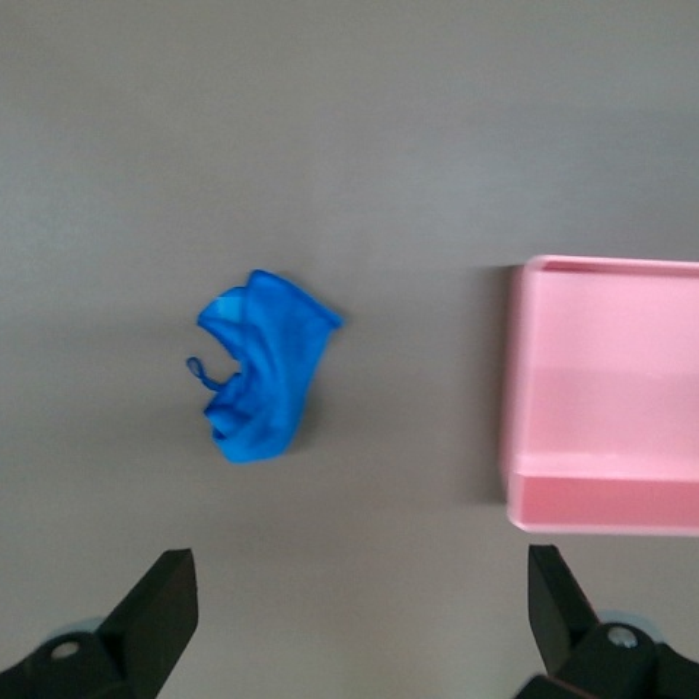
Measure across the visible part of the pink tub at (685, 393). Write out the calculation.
Real size ≈ 25.5 cm
Edges: (680, 533), (688, 263)
Size in the image = √((688 - 680)² + (533 - 263)²) = 270 px
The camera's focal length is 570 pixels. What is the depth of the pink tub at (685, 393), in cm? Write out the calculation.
Depth = focal length · real size / size in the image = 570 · 25.5 / 270 = 53.8 cm
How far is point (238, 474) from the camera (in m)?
0.597
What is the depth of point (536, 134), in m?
0.535
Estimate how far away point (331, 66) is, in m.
0.525
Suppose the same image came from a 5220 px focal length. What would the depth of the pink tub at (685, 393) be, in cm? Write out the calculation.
Depth = focal length · real size / size in the image = 5220 · 25.5 / 270 = 493.0 cm
